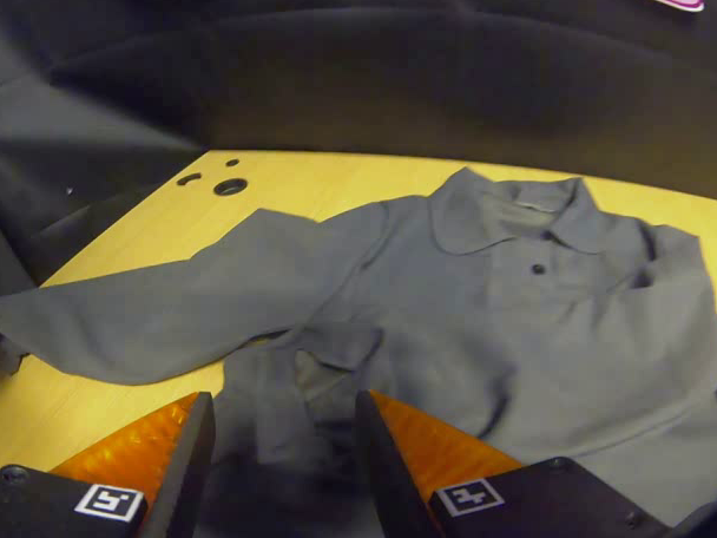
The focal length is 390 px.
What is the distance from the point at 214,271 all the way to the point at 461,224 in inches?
10.79

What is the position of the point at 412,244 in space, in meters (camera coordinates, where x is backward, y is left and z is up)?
(-0.396, -0.057, 0.028)

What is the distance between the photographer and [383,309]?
30.1cm

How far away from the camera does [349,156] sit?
0.565 m

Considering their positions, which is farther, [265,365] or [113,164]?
[113,164]

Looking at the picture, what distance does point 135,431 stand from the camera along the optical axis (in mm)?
105

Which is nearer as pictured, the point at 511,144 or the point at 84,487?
the point at 84,487

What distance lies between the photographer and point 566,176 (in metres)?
0.481

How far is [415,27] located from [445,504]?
45.6 centimetres

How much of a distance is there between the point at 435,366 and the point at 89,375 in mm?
282

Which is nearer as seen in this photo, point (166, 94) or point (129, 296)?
point (129, 296)

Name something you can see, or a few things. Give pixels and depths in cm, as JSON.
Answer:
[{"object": "yellow table", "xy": [41, 412], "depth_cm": 22.3}, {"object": "grey collared shirt", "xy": [500, 322], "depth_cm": 29.0}]

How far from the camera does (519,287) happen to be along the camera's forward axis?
0.331 meters

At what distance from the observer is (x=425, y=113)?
0.460m

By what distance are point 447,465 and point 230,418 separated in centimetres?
17.5

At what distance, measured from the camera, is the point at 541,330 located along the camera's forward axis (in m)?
0.279

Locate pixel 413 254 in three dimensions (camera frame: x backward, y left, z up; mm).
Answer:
(-386, -57, 16)

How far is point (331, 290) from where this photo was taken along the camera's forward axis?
34.0 cm
